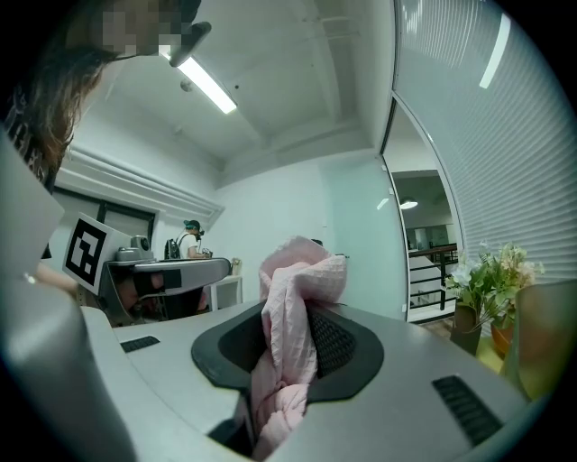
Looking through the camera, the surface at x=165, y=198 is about 1855 mm away.
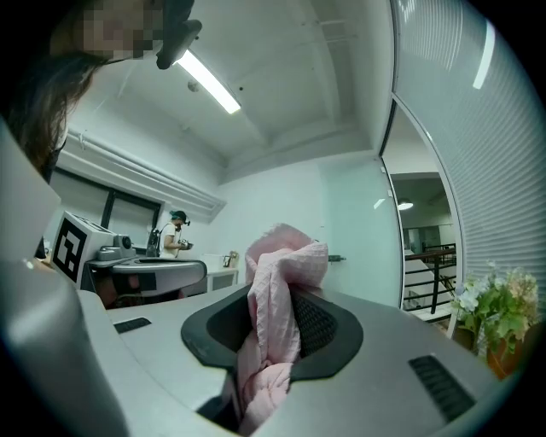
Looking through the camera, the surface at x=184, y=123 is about 1959 mm away.
